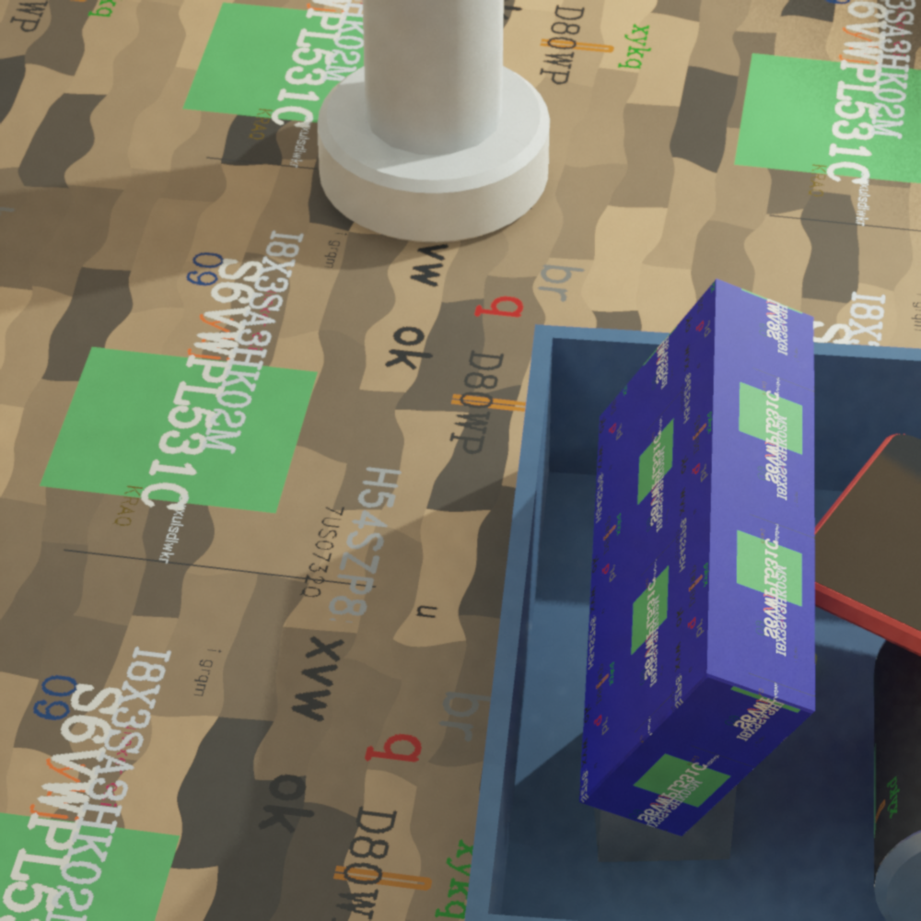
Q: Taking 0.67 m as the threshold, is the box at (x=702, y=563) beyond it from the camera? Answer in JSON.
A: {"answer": true}
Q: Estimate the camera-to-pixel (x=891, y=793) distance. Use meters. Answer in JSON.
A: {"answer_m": 1.08}
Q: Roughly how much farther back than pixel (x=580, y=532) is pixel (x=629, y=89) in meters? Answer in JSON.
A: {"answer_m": 0.22}
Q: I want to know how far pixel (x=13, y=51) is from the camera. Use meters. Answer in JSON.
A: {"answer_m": 1.49}
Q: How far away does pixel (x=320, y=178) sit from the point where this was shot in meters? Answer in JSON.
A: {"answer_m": 1.41}
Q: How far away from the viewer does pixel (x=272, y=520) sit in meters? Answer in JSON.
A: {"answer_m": 1.26}
